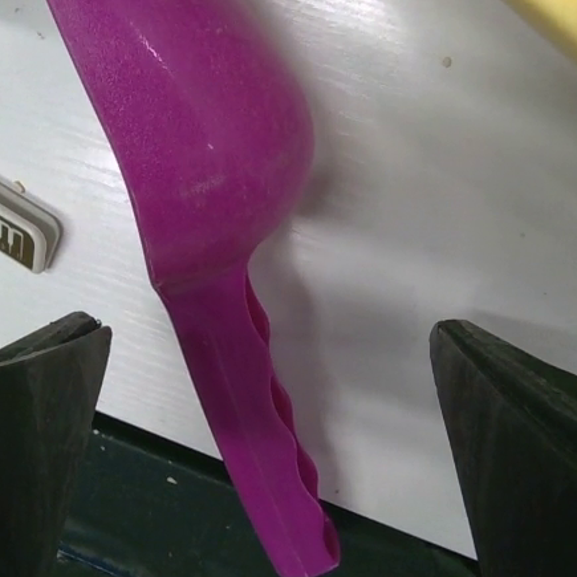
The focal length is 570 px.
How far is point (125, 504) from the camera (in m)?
0.219
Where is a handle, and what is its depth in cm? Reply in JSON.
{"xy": [216, 312], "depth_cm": 14.3}
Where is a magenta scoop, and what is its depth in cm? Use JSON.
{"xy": [192, 90], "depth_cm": 11.2}
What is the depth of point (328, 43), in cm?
15.6
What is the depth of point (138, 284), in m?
0.191
